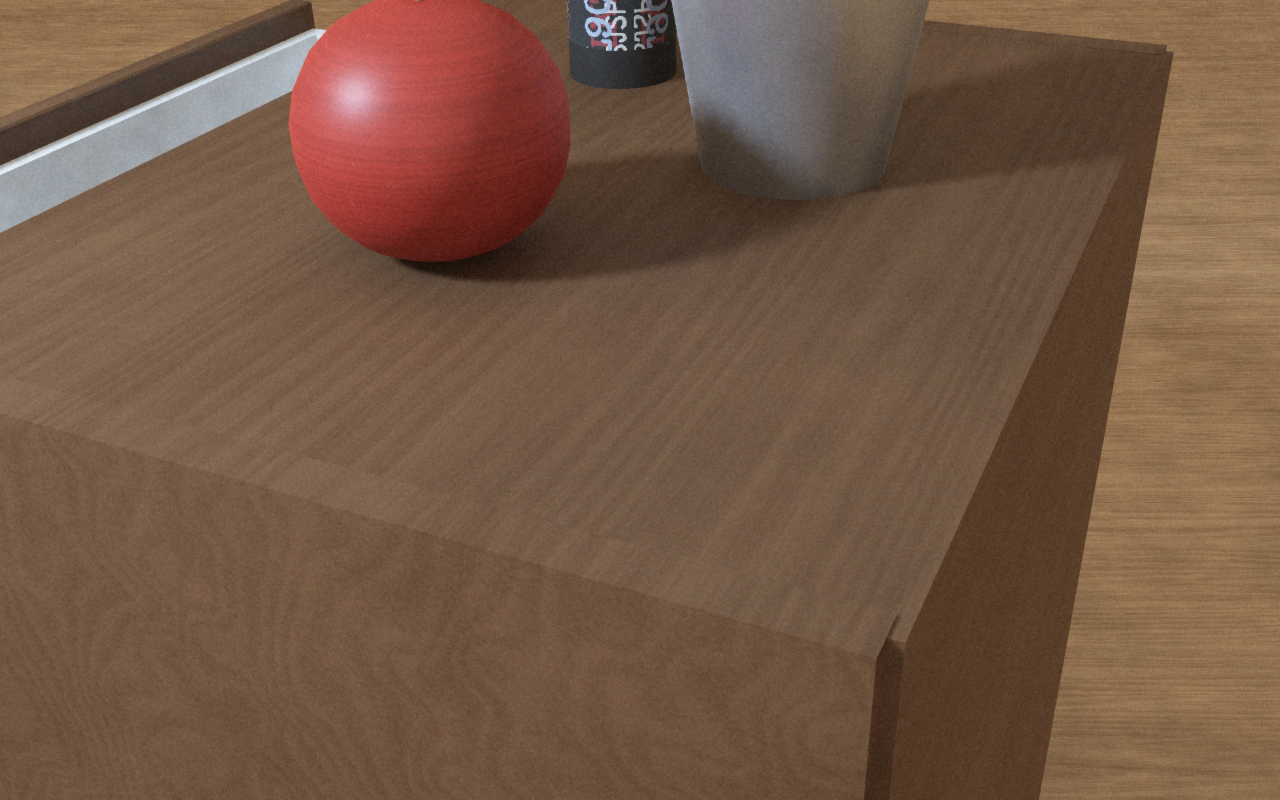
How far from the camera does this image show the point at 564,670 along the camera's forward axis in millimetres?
293

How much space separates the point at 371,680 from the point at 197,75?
1.383 ft

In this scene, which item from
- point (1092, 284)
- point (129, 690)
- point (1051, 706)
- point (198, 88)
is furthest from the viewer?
point (1051, 706)

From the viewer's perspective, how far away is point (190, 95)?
25.23 inches

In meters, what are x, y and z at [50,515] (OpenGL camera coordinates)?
(-0.147, -0.029, -0.347)

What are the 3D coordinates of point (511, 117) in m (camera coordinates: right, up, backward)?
(-0.034, 0.074, -0.367)

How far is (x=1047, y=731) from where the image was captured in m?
0.725

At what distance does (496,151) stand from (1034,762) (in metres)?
0.458

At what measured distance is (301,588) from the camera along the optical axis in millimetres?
318

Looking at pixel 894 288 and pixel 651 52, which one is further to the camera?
pixel 651 52

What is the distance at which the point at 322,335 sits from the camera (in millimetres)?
368

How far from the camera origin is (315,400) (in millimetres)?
339

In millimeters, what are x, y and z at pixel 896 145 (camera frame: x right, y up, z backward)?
(88, 88, -480)

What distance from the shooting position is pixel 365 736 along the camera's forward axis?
33.5cm

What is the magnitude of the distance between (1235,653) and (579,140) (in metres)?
0.697

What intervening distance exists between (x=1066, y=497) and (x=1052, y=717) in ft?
0.838

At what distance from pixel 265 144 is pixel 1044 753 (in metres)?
0.510

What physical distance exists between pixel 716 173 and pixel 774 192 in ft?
0.072

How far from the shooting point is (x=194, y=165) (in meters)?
0.476

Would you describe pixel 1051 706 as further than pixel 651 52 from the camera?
Yes

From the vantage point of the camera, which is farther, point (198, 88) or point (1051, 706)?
point (1051, 706)

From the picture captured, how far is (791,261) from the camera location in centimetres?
40.2

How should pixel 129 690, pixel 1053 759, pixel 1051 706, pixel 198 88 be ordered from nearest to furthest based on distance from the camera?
pixel 129 690 < pixel 198 88 < pixel 1051 706 < pixel 1053 759
